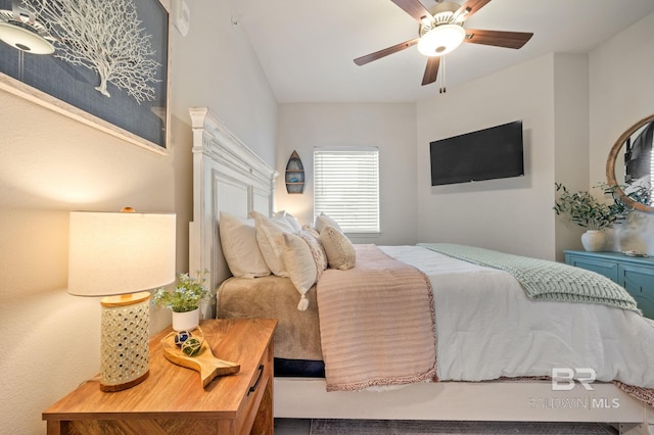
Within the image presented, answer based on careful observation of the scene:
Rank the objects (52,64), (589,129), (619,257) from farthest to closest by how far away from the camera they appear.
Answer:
(589,129) → (619,257) → (52,64)

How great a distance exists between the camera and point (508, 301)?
4.32 ft

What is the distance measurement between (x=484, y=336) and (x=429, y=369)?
13.0 inches

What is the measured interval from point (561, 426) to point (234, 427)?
6.33 feet

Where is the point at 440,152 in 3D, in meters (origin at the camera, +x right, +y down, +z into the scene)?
(1.59, -0.91, 3.53)

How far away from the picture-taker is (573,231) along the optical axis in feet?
8.97

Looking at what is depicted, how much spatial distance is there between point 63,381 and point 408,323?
1289 mm

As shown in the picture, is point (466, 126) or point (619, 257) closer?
point (619, 257)

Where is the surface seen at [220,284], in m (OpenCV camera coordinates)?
(-0.61, 0.38, 1.44)

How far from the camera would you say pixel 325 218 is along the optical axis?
7.57ft

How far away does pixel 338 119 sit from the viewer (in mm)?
3771

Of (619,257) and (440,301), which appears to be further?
(619,257)

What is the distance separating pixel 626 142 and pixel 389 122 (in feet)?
8.16

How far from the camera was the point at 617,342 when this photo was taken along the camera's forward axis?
1.29 metres

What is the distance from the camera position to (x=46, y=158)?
2.18ft

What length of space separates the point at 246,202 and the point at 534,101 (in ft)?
11.0

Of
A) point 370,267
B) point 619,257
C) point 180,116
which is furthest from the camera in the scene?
point 619,257

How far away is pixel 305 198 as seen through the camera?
3.77 metres

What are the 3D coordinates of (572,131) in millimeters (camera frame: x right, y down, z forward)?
(2666, -937, 2738)

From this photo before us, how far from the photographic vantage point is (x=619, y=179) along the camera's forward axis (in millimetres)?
2469

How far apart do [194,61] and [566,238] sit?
374cm

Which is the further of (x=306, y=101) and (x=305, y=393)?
(x=306, y=101)

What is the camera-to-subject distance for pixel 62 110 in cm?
68
